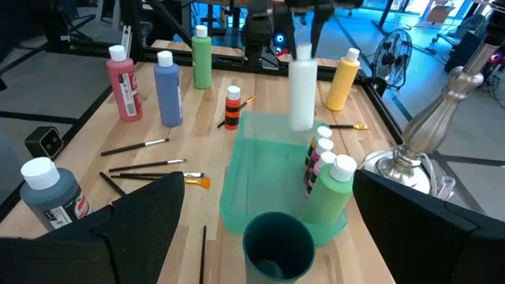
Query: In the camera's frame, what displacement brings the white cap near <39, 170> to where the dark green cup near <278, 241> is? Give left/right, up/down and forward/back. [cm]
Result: right 25.0, down 10.6, forward 8.8
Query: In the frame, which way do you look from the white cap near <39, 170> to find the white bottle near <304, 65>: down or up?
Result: up
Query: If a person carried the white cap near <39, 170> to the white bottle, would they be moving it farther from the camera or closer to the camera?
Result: farther
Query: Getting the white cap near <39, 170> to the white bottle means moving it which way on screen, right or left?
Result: right
